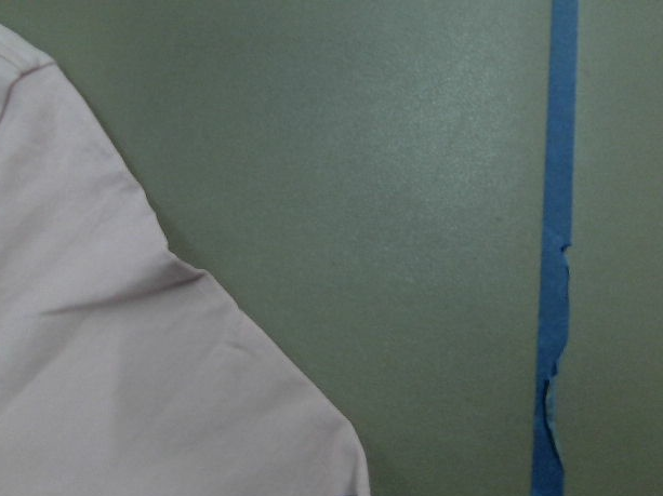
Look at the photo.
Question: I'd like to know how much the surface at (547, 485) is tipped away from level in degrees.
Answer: 1

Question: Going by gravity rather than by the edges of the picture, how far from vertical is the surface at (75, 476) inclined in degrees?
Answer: 90

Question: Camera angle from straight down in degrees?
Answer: 13

